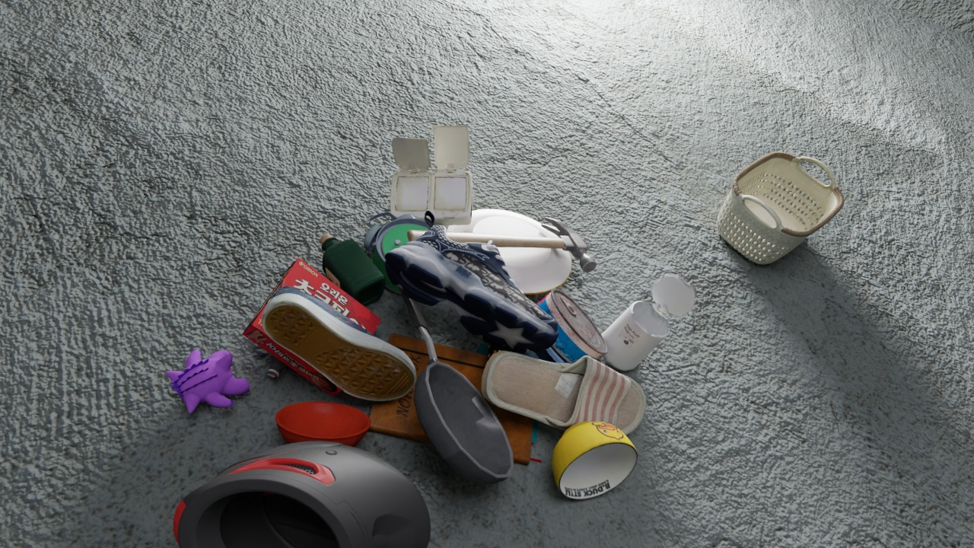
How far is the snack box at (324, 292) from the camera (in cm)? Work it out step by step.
Edges: (247, 325), (341, 391)
Actual size across the line of sight ≈ 16.3 cm
Size in the image = √((341 − 247)² + (391 − 325)²) = 115 px
Focal length ≈ 700 px
Distance = focal length × actual size / size in the image = 700 × 16.3 / 115 = 99.2 cm
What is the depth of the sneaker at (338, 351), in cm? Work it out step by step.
Edges: (267, 301), (411, 391)
Actual size across the line of sight ≈ 23.1 cm
Size in the image = √((411 − 267)² + (391 − 301)²) = 170 px
Distance = focal length × actual size / size in the image = 700 × 23.1 / 170 = 95.1 cm
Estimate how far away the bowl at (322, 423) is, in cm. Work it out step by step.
Edges: (275, 420), (370, 425)
Actual size across the line of sight ≈ 12.4 cm
Size in the image = √((370 − 275)² + (425 − 420)²) = 95 px
Distance = focal length × actual size / size in the image = 700 × 12.4 / 95 = 91.4 cm
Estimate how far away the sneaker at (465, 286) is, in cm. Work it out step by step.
Edges: (390, 250), (552, 345)
Actual size across the line of sight ≈ 27.2 cm
Size in the image = √((552 − 390)² + (345 − 250)²) = 188 px
Distance = focal length × actual size / size in the image = 700 × 27.2 / 188 = 101.3 cm
